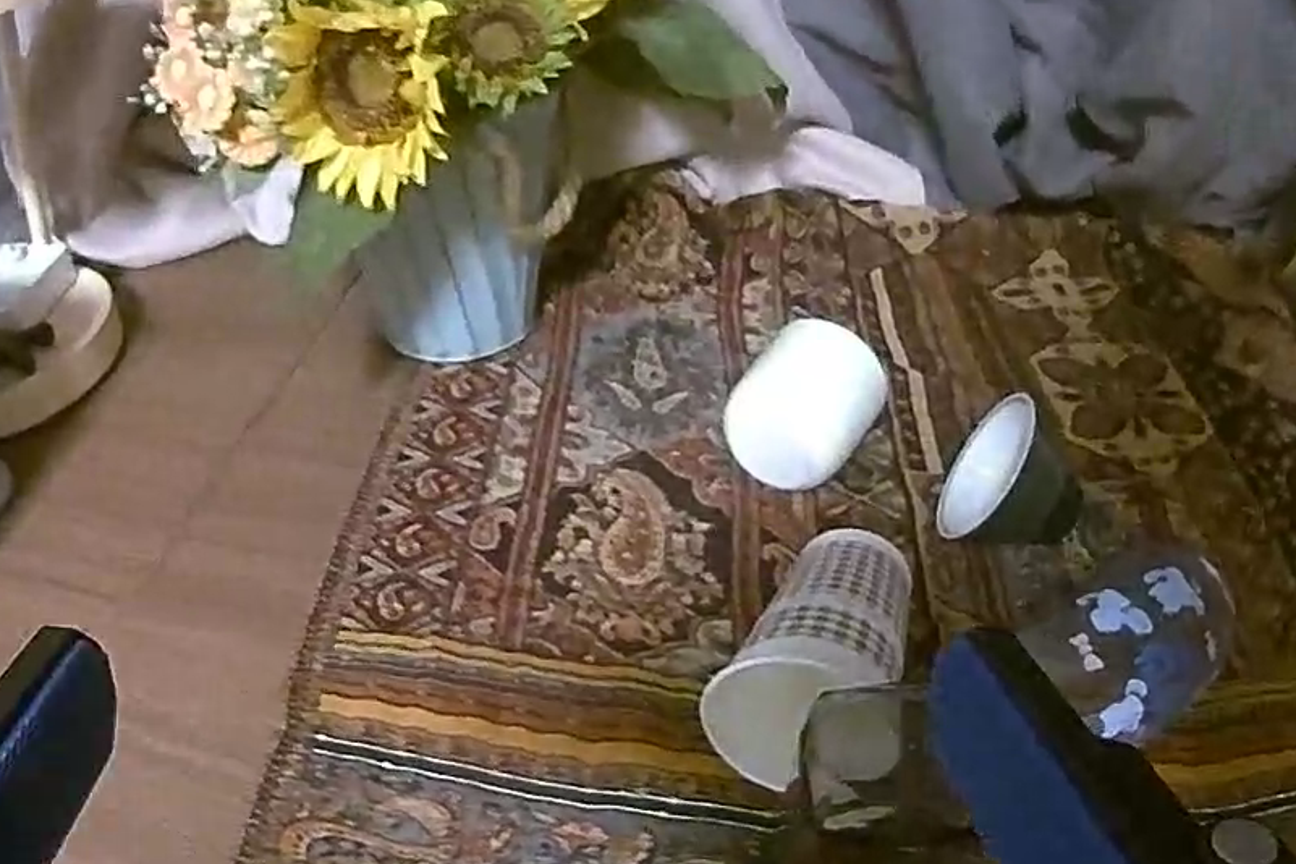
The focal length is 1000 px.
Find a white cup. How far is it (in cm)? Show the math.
Position in the image: (806, 402)
Opposite edges: (753, 474), (855, 335)
Size in the image = √((855 − 753)² + (474 − 335)²) = 172 px
Actual size ≈ 8.4 cm
Distance = focal length × actual size ÷ size in the image = 1000 × 8.4 ÷ 172 = 48.8 cm
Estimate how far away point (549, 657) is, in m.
0.407
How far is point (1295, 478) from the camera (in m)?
0.430
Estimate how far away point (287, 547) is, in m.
0.473
